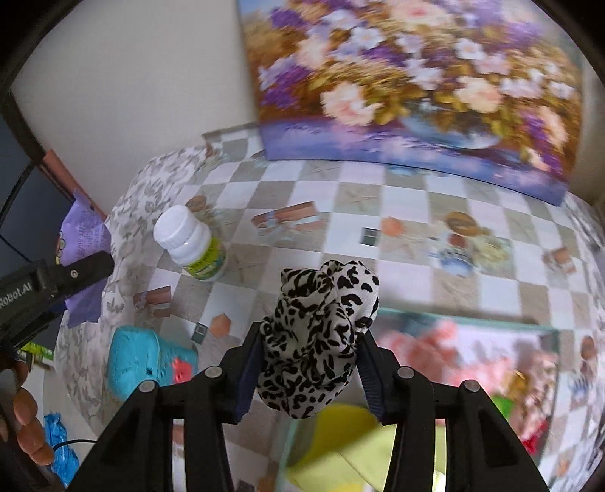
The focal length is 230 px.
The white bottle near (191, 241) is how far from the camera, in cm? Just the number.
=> 22.5
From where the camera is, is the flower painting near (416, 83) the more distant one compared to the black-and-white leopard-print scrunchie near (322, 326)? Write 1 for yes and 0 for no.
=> 1
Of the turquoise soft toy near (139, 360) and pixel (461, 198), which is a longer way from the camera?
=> pixel (461, 198)
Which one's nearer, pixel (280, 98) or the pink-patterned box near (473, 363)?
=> pink-patterned box near (473, 363)
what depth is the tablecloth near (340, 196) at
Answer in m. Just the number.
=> 0.313
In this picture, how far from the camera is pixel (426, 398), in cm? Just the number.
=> 6.0
